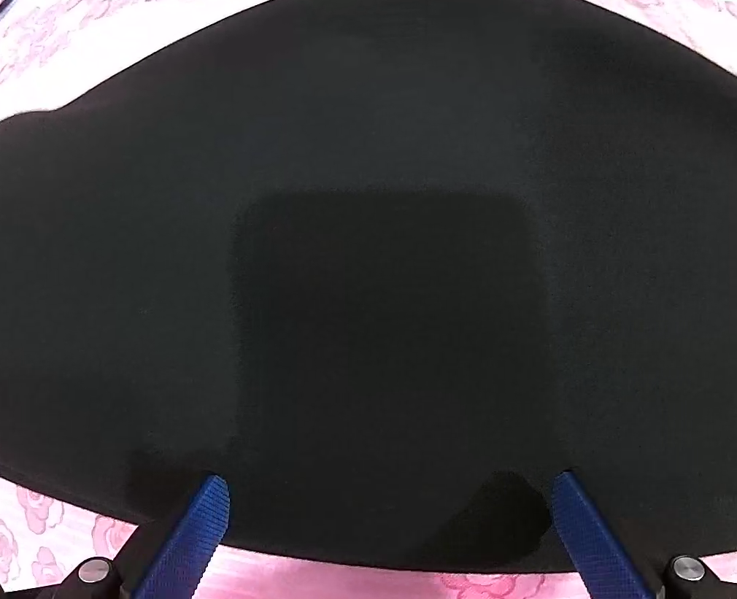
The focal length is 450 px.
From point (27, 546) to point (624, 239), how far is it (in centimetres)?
29.6

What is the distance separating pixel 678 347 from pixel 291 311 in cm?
14.0

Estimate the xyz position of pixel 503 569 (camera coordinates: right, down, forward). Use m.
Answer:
(0.045, 0.089, 0.126)

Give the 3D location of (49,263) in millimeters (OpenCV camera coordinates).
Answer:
(-146, -21, 170)

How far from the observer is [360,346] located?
0.480ft

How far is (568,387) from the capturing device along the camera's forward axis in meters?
0.137

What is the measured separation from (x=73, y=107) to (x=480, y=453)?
26.0cm

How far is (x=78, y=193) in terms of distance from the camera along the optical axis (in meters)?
0.176

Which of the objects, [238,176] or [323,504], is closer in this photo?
[323,504]

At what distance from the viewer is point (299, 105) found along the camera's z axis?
0.170 metres

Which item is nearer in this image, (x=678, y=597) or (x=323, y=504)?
(x=678, y=597)

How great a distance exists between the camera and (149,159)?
0.570 ft

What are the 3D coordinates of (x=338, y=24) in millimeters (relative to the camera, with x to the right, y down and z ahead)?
(-15, -126, 178)

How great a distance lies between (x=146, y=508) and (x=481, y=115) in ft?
0.647

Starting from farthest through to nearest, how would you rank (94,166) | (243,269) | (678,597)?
(94,166) → (243,269) → (678,597)

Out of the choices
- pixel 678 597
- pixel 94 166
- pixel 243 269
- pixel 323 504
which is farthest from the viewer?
pixel 94 166

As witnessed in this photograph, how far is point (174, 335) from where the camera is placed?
154 millimetres

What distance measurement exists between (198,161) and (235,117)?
0.078 feet

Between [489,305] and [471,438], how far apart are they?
44 mm

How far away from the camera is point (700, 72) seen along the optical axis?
0.164m

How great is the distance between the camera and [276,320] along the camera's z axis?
0.151m

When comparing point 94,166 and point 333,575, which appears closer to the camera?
point 333,575

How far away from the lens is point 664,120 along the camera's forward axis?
15.9 cm
